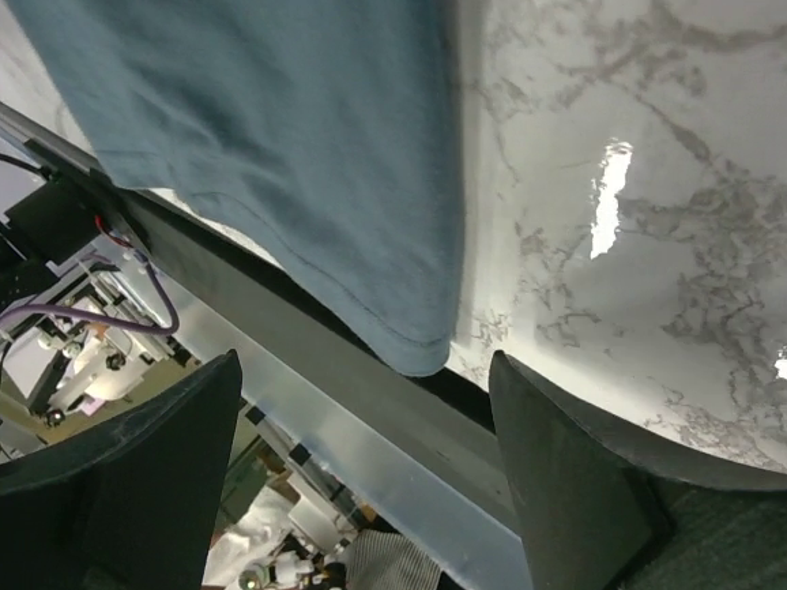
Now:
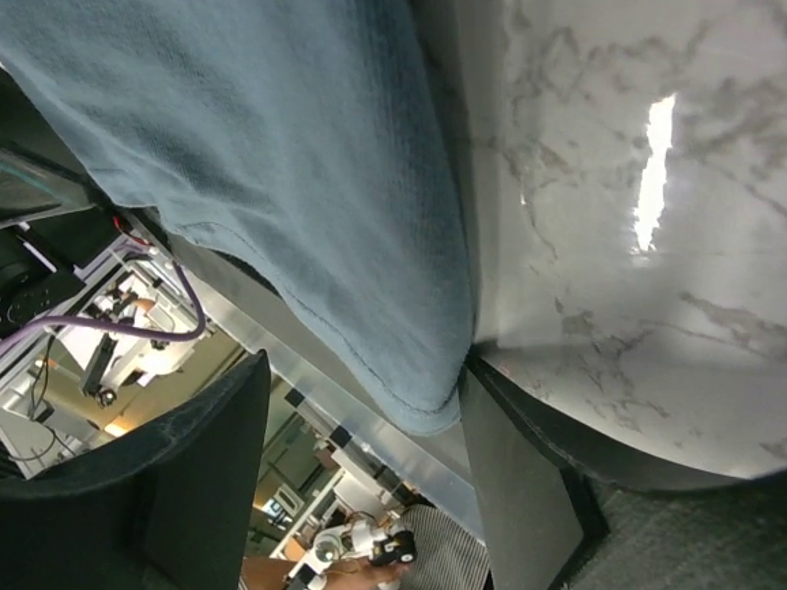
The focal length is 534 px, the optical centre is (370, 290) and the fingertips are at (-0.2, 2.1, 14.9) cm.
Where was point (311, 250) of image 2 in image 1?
[315, 204]
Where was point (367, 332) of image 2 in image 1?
[366, 269]
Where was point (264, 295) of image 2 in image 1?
[246, 286]
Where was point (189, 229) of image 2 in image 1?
[197, 199]
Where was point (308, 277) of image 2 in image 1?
[310, 230]
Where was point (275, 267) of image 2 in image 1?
[278, 227]
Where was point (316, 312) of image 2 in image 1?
[316, 265]
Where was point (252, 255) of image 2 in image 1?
[253, 223]
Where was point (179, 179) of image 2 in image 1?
[207, 137]
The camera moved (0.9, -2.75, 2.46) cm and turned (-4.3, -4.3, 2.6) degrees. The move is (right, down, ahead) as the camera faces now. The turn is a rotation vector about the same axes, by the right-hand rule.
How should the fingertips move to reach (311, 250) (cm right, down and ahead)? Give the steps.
Match in image 1: (315, 204)
Lens distortion: small
Without the rotation = (315, 204) rotated by (4.3, 4.3, -2.6) degrees = (350, 165)
Shift in y = 165 − 250 = -85 px
Pixels from centre = 165 − 290 = -125 px
Depth = (focal length × move down − pixels from centre × move ahead) ÷ shift = (534 × (-2.75) − (-125) × 2.46) ÷ (-85) = (-1468.5 − (-307.5)) ÷ (-85) = -1161 ÷ (-85) = 13.7 cm
Right of the camera = (x − centre x) × depth ÷ focal length = (311 − 370) × 13.7 ÷ 534 = -1.5 cm
Down from the camera = (y − centre y) × depth ÷ focal length = (250 − 290) × 13.7 ÷ 534 = -1.0 cm
From the fingertips = (right, down, depth) − fingertips = (-1.5, -1.0, 13.7) − (-0.2, 2.1, 14.9) = (-1.3, -3.1, -1.2) cm
Between the fingers? no
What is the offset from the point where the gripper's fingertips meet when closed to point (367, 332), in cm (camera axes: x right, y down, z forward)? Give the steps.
Match in image 1: (366, 269)
Lens distortion: small
Without the rotation = (366, 269) rotated by (4.3, 4.3, -2.6) degrees = (404, 228)
Shift in y = 228 − 332 = -104 px
Pixels from centre = 228 − 290 = -62 px
Depth = (focal length × move down − pixels from centre × move ahead) ÷ shift = (534 × (-2.75) − (-62) × 2.46) ÷ (-104) = (-1468.5 − (-152.52)) ÷ (-104) = -1315.98 ÷ (-104) = 12.7 cm
Right of the camera = (x − centre x) × depth ÷ focal length = (367 − 370) × 12.7 ÷ 534 = -0.1 cm
Down from the camera = (y − centre y) × depth ÷ focal length = (332 − 290) × 12.7 ÷ 534 = 1.0 cm
From the fingertips = (right, down, depth) − fingertips = (-0.1, 1.0, 12.7) − (-0.2, 2.1, 14.9) = (0.1, -1.1, -2.2) cm
Between the fingers? no
